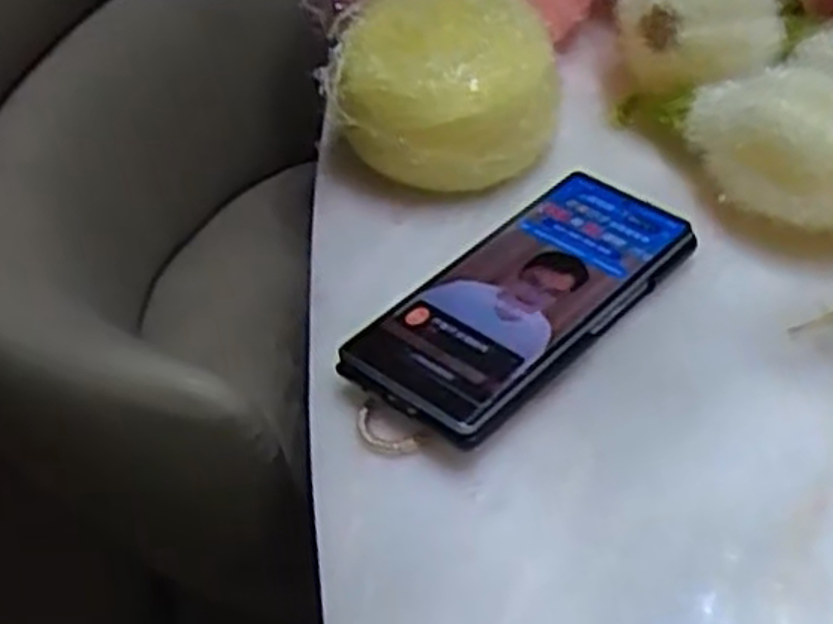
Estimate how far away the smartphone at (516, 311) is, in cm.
45.3
